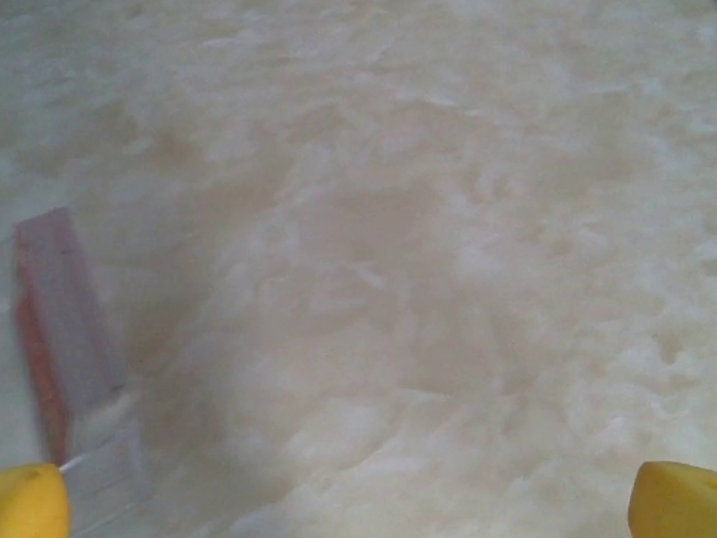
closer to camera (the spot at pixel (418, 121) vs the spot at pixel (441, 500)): The spot at pixel (441, 500)
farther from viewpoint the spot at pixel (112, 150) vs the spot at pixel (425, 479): The spot at pixel (112, 150)
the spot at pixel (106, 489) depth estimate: 9 inches
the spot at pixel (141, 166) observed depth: 13 inches
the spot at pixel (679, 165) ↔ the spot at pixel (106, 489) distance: 12 inches
